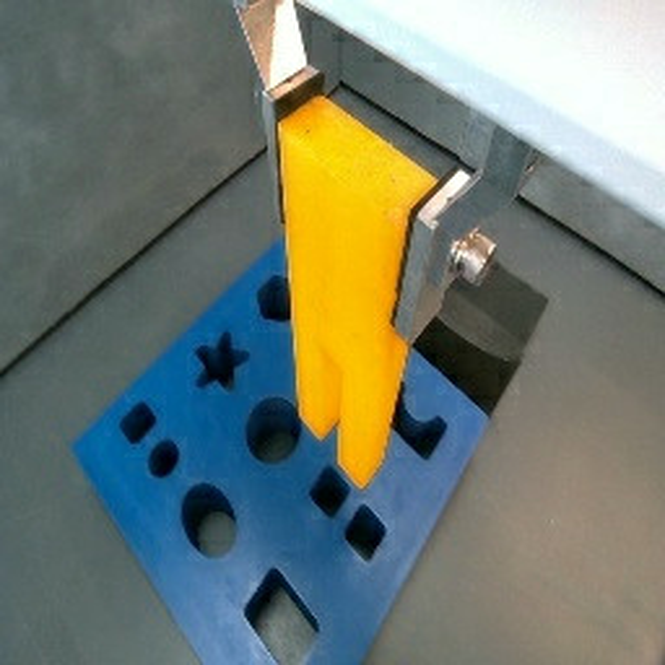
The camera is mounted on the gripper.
Q: Report the depth value at the surface at (575,536). Answer in cm. Reply in plain English.
A: The distance from the camera to the surface at (575,536) is 32.5 cm.
Q: camera to the surface at (606,100) distance pls
Answer in cm. Reply in plain English.
A: In camera coordinates, the surface at (606,100) has a depth of 6.3 cm.
Q: If I'm looking through this camera, how far away is the blue block at (240,500)? Answer in cm. Reply in plain English.
A: The blue block at (240,500) is at a depth of 28.6 cm.
Q: Compute the depth of the surface at (193,349) in camera coordinates. Answer in cm. Reply in plain English.
A: The depth of the surface at (193,349) is 34.1 cm.
Q: Depth of the surface at (338,596) from the viewer? Answer in cm. Reply in plain English.
A: Relative to the camera, the surface at (338,596) sits at a depth of 26.1 cm.
